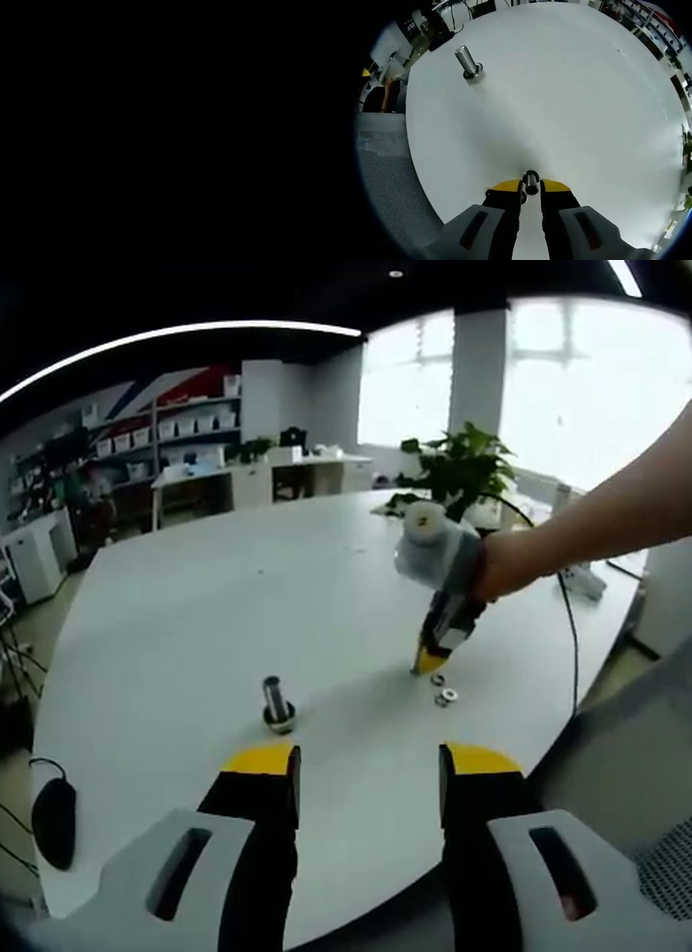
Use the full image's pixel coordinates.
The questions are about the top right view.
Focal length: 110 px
> Verify: the metal washer near (x=531, y=182) has smaller depth from the camera than the white table near (x=573, y=103). Answer yes or no.
yes
> Verify: the spot at (x=529, y=172) has smaller depth from the camera than the spot at (x=458, y=93). Answer yes or no.
yes
> Verify: the spot at (x=612, y=139) has smaller depth from the camera than the spot at (x=484, y=63). Answer yes or no.
yes
> How distant is the white table near (x=573, y=103) from the metal washer near (x=531, y=182) in centimeters?
~11.7 cm
